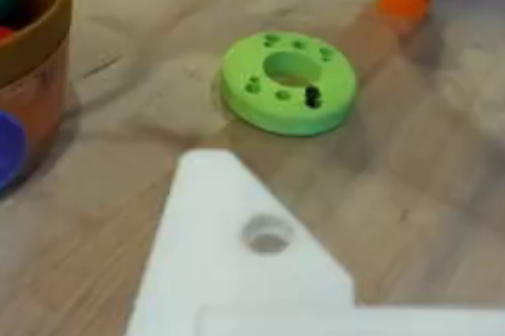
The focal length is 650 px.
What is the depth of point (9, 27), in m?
0.343
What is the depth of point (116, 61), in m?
0.421
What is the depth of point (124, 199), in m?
0.337
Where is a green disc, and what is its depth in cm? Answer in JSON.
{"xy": [289, 83], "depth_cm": 43.8}
